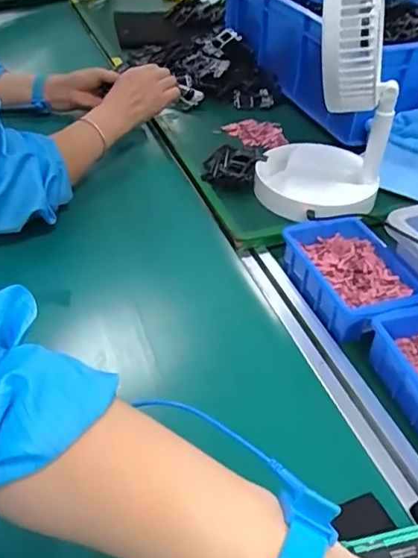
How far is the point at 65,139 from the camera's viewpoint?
2.269ft

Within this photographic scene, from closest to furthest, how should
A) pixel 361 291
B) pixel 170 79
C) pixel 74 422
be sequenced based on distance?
pixel 74 422 → pixel 361 291 → pixel 170 79

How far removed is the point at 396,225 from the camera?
0.560 metres

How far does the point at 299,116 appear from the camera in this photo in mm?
894

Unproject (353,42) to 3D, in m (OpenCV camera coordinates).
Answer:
(0.137, -0.225, 0.505)

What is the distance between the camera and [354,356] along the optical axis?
21.57 inches

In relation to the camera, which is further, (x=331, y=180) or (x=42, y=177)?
(x=331, y=180)

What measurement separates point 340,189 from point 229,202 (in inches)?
5.49

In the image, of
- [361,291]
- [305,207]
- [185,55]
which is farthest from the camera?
[185,55]

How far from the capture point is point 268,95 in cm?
85.7

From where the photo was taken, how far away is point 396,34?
0.808 m

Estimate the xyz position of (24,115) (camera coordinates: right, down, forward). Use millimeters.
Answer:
(-311, -277, 860)

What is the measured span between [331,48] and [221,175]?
0.230m

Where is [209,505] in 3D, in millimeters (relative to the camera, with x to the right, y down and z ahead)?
(0, 114, 271)

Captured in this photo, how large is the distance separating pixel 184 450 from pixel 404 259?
1.220ft

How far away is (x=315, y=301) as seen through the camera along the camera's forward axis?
1.835 feet

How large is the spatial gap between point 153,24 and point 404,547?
41.88 inches

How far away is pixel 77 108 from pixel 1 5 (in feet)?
1.792

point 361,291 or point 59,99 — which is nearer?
point 361,291

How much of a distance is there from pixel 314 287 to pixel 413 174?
249 millimetres

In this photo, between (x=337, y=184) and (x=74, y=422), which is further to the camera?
(x=337, y=184)

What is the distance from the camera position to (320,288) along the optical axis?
1.807ft

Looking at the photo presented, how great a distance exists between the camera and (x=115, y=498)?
0.264 meters
